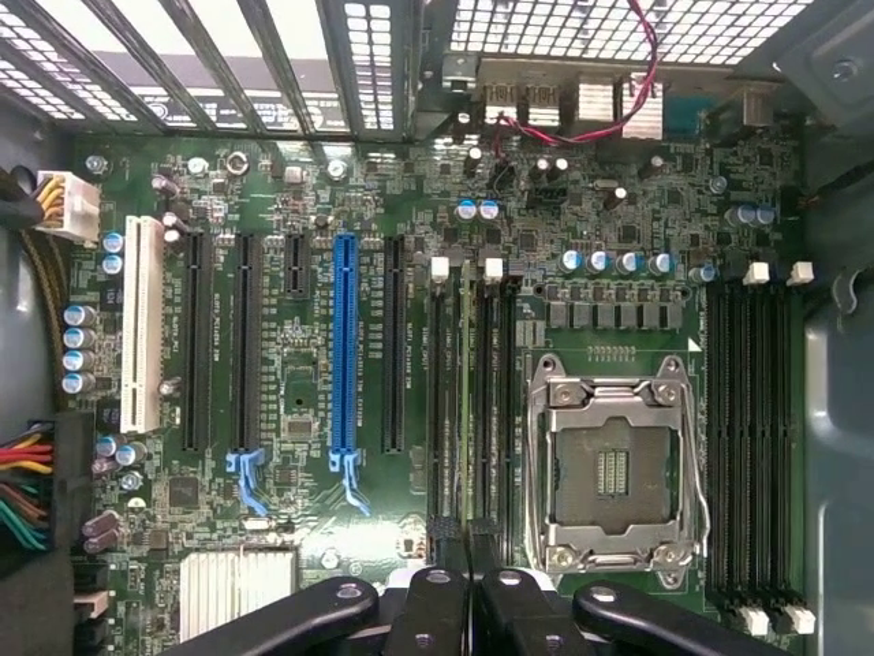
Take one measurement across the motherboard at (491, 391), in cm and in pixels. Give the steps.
Real size ~ 32.2 cm
Opposite edges: (70, 396), (800, 389)
Apparent size = sqrt((800 - 70)**2 + (396 - 389)**2) = 730 px
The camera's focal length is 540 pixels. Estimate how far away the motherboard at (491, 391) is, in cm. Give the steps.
Depth = focal length * real size / apparent size = 540 * 32.2 / 730 = 23.8 cm
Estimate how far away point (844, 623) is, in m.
0.228
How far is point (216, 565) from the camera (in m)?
0.219
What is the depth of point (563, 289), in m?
0.239
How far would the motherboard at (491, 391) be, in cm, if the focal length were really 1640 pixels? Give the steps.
Depth = focal length * real size / apparent size = 1640 * 32.2 / 730 = 72.3 cm
